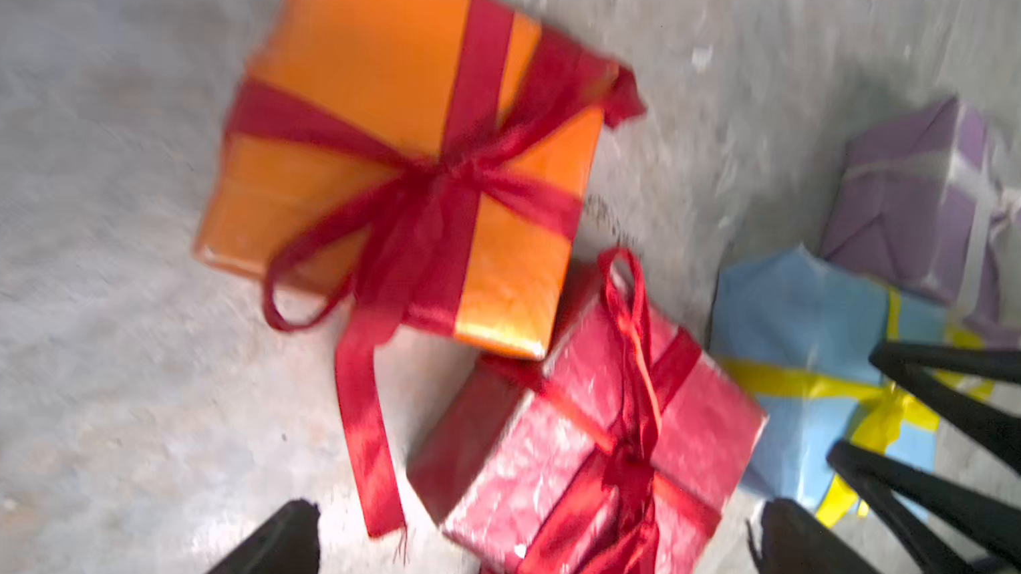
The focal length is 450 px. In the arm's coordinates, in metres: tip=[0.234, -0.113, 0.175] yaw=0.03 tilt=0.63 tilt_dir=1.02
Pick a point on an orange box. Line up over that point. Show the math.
Orange box: at (376, 79)
Spot straight below the gripper: (425, 369)
Gap right in the image ≈ -0.030 m
Gap up in the image ≈ 0.119 m
Image right, in the arm's axes = (cos(yaw), sin(yaw)) = (cos(0.03), sin(0.03)) = (1.000, 0.030)
Image up, in the arm's axes = (-sin(yaw), cos(yaw)) = (-0.030, 1.000)
Move = gap right * image right + gap up * image up = -0.030 * (1.000, 0.030) + 0.119 * (-0.030, 1.000) = (-0.034, 0.118) m
New position = tip + move = (0.234, -0.113) + (-0.034, 0.118) = (0.200, 0.005) m
Length of the move = sqrt((-0.034)^2 + 0.118^2) = 0.123 m
Lined up before moving (within 0.02 m)? 0.123 >= 0.02, so no
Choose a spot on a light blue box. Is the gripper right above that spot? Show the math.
Light blue box: at (800, 332)
Spot straight below the gripper: (425, 369)
Gap right in the image ≈ 0.203 m
Gap up in the image ≈ 0.018 m
Image right, in the arm's axes = (cos(yaw), sin(yaw)) = (cos(0.03), sin(0.03)) = (1.000, 0.030)
Image up, in the arm's axes = (-sin(yaw), cos(yaw)) = (-0.030, 1.000)
Move = gap right * image right + gap up * image up = 0.203 * (1.000, 0.030) + 0.018 * (-0.030, 1.000) = (0.202, 0.024) m
New position = tip + move = (0.234, -0.113) + (0.202, 0.024) = (0.436, -0.089) m
Length of the move = sqrt(0.202^2 + 0.024^2) = 0.203 m
Lined up (within 0.02 m)? 0.203 >= 0.02, so no
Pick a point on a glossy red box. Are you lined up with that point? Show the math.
Glossy red box: at (501, 463)
Spot straight below the gripper: (425, 369)
Gap right in the image ≈ 0.022 m
Gap up in the image ≈ -0.027 m
Image right, in the arm's axes = (cos(yaw), sin(yaw)) = (cos(0.03), sin(0.03)) = (1.000, 0.030)
Image up, in the arm's axes = (-sin(yaw), cos(yaw)) = (-0.030, 1.000)
Move = gap right * image right + gap up * image up = 0.022 * (1.000, 0.030) + (-0.027) * (-0.030, 1.000) = (0.023, -0.026) m
New position = tip + move = (0.234, -0.113) + (0.023, -0.026) = (0.257, -0.139) m
Length of the move = sqrt(0.023^2 + (-0.026)^2) = 0.035 m
Lined up (within 0.02 m)? 0.035 >= 0.02, so no
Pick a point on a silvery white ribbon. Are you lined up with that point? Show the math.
Silvery white ribbon: at (974, 178)
Spot straight below the gripper: (425, 369)
Gap right in the image ≈ 0.375 m
Gap up in the image ≈ 0.115 m
Image right, in the arm's axes = (cos(yaw), sin(yaw)) = (cos(0.03), sin(0.03)) = (1.000, 0.030)
Image up, in the arm's axes = (-sin(yaw), cos(yaw)) = (-0.030, 1.000)
Move = gap right * image right + gap up * image up = 0.375 * (1.000, 0.030) + 0.115 * (-0.030, 1.000) = (0.372, 0.126) m
New position = tip + move = (0.234, -0.113) + (0.372, 0.126) = (0.606, 0.013) m
Length of the move = sqrt(0.372^2 + 0.126^2) = 0.393 m
Lined up (within 0.02 m)? 0.393 >= 0.02, so no
